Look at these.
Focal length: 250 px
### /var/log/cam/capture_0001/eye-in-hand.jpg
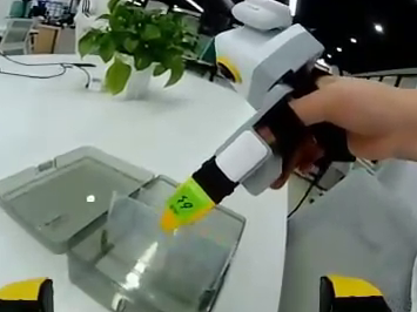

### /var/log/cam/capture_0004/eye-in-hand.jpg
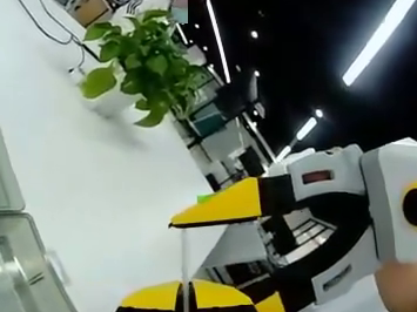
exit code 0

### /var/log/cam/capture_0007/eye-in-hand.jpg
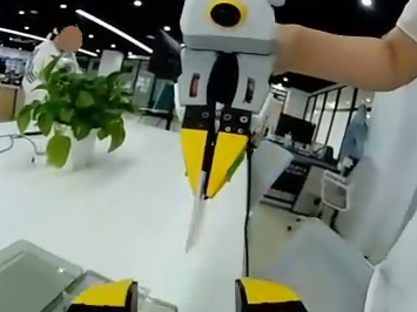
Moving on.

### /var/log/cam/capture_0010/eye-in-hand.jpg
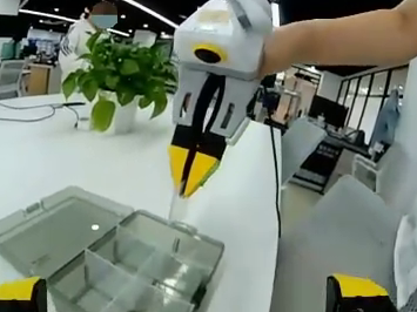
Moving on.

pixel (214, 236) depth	13.9 in
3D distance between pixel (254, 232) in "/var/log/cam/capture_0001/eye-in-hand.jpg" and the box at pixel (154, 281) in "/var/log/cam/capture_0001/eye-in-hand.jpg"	6.9 in
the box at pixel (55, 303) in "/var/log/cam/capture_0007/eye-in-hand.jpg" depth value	7.0 in
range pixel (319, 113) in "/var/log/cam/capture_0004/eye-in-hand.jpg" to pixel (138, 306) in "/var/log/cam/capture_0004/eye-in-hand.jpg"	176.8 in
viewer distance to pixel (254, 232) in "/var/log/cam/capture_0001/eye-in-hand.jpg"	13.2 in
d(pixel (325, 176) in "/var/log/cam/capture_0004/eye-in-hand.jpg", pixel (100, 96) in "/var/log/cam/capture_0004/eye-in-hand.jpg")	22.6 in
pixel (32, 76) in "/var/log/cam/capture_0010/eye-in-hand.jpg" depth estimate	133.4 in
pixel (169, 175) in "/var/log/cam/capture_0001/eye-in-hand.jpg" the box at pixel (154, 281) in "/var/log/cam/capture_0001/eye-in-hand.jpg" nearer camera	the box at pixel (154, 281) in "/var/log/cam/capture_0001/eye-in-hand.jpg"
